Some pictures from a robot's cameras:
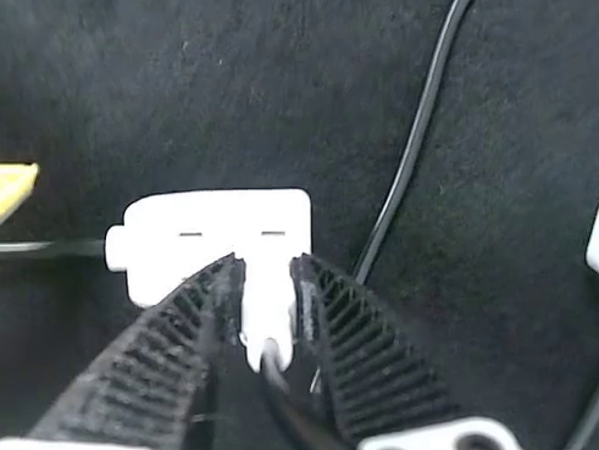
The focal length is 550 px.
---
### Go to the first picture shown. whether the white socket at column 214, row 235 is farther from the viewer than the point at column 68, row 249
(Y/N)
N

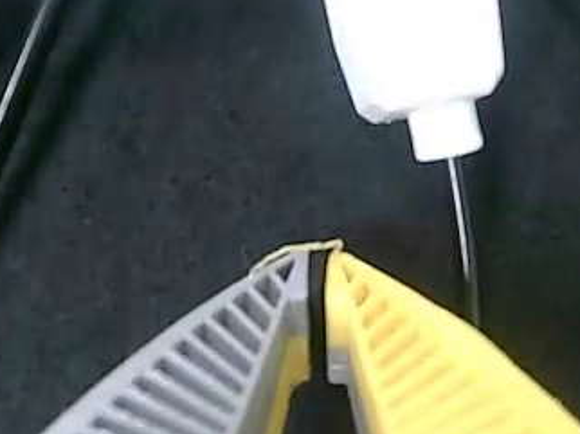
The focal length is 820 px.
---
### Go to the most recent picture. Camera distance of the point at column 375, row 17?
0.108 m

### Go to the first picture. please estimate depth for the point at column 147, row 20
0.151 m

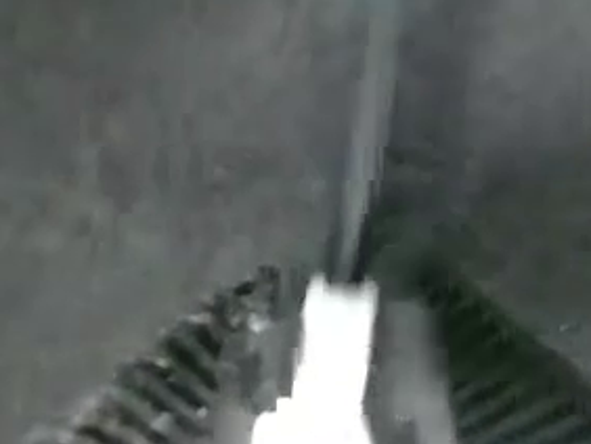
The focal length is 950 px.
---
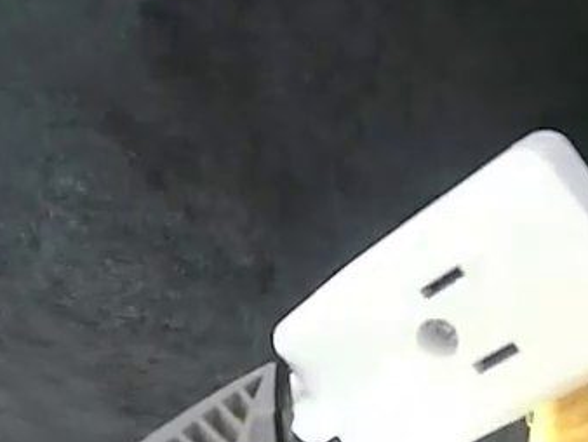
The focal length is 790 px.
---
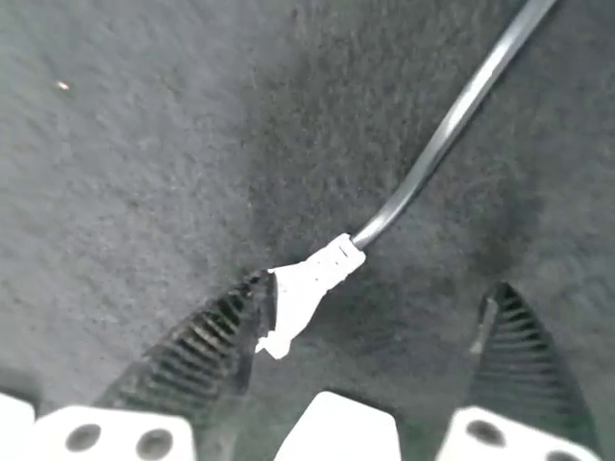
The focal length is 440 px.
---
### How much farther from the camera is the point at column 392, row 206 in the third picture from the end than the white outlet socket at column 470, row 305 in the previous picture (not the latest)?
0.028 m

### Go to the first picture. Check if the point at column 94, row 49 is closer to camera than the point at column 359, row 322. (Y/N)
N

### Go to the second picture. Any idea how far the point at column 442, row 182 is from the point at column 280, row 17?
0.038 m

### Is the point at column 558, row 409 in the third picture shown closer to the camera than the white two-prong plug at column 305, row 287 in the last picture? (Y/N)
Y

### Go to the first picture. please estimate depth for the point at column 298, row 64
0.149 m

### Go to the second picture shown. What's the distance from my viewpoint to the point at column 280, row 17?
0.132 m

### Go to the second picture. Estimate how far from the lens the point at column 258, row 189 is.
0.133 m

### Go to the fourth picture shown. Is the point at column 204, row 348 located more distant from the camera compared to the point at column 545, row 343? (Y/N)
Y

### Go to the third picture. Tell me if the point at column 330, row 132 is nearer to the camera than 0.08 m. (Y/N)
N

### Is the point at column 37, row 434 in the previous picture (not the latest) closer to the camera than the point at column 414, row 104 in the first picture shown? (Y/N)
N

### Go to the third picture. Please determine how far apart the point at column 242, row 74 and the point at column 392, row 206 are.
0.028 m

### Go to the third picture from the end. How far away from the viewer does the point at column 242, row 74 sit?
0.122 m

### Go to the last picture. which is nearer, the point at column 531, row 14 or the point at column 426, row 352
the point at column 531, row 14

